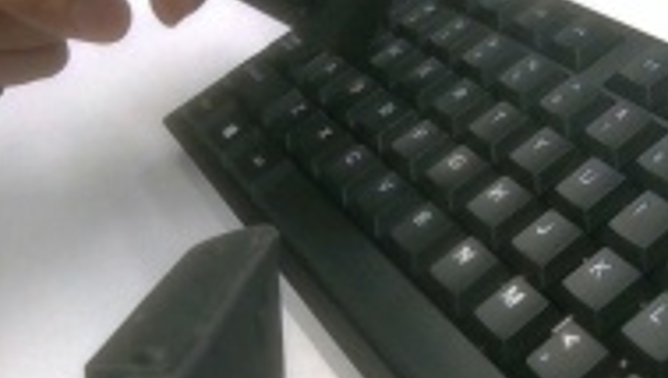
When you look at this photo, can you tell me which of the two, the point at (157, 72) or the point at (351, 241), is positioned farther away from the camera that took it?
The point at (157, 72)
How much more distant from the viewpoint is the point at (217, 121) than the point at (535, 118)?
5.9 cm
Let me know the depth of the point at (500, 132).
21.3 cm
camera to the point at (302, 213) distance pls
22.6 cm
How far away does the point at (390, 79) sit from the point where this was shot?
25.2 cm
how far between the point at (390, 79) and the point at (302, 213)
5.7 cm
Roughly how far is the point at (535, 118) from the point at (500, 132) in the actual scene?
1.3 cm
